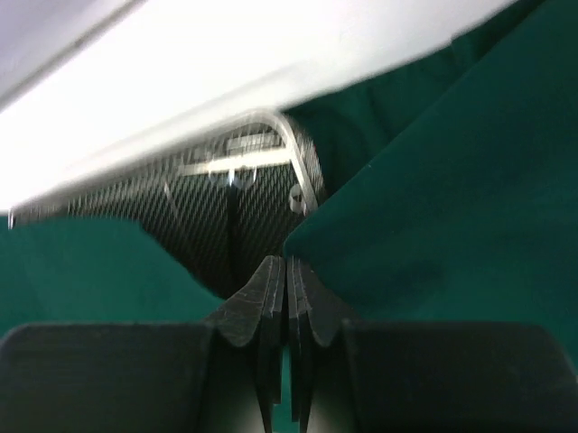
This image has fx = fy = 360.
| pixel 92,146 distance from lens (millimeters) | 403 |
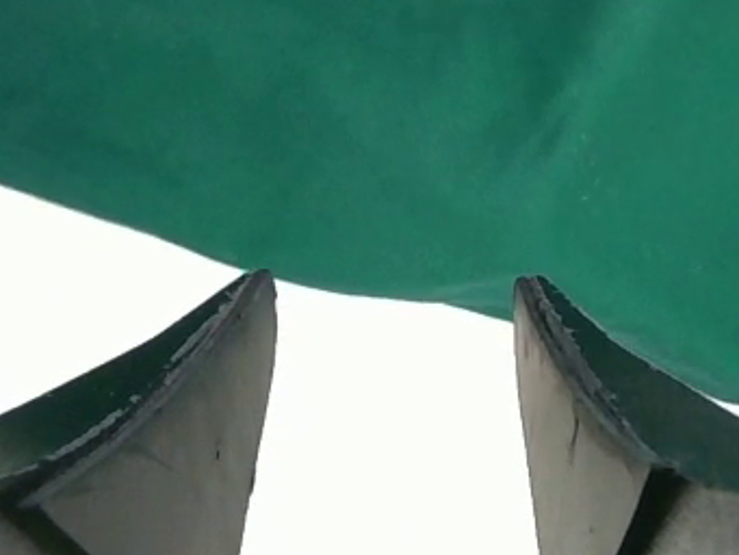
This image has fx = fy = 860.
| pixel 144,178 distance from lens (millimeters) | 300 |
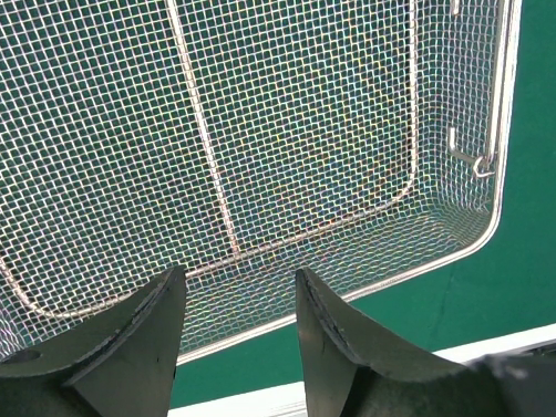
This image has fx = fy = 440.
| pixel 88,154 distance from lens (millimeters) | 263 |
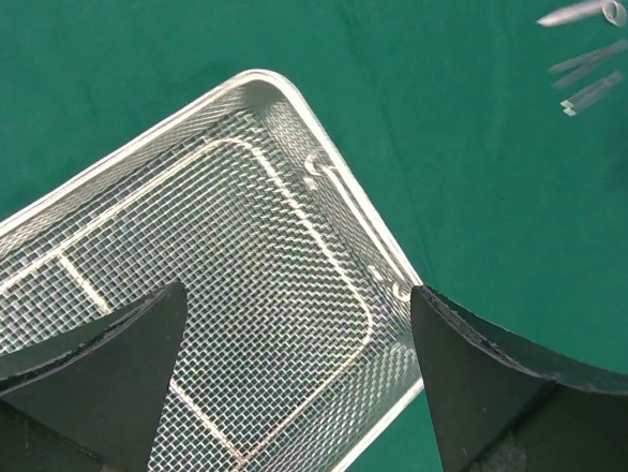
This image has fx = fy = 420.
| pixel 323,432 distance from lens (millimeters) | 321 |
